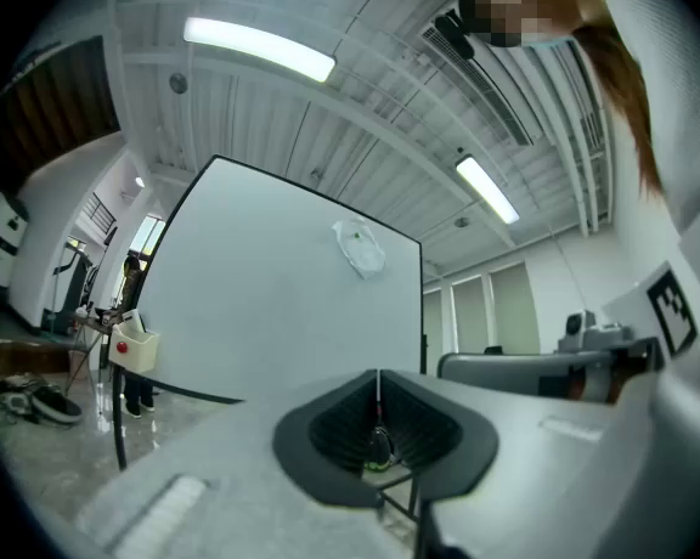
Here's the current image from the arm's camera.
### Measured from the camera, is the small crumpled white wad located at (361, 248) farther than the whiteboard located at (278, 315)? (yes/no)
Yes.

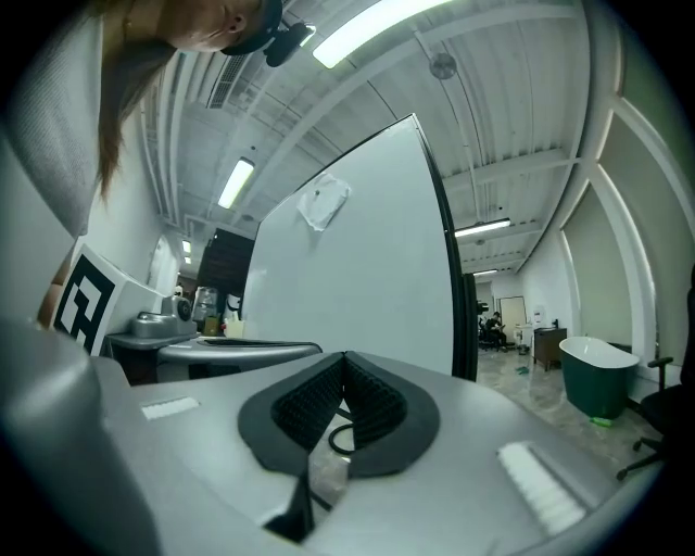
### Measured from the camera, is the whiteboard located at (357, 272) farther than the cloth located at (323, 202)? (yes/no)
No.

